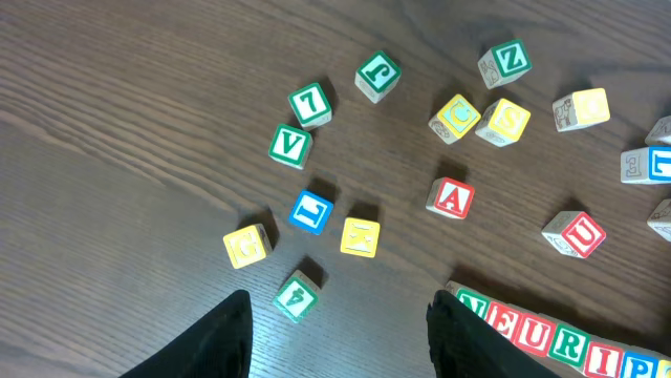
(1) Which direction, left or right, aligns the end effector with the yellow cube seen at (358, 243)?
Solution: right
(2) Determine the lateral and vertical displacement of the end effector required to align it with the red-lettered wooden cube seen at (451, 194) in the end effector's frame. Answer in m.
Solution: 0.099 right; 0.062 down
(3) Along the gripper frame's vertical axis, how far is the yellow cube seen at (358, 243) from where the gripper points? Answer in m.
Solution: 0.098 down
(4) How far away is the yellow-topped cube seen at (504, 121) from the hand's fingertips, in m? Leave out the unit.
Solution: 0.268
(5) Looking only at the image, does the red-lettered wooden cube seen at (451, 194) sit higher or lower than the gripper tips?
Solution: higher
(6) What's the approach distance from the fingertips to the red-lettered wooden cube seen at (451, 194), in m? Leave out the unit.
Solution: 0.193
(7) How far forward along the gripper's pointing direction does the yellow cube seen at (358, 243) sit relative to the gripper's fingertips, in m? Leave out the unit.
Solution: 0.172
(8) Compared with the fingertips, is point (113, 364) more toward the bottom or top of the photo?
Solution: bottom
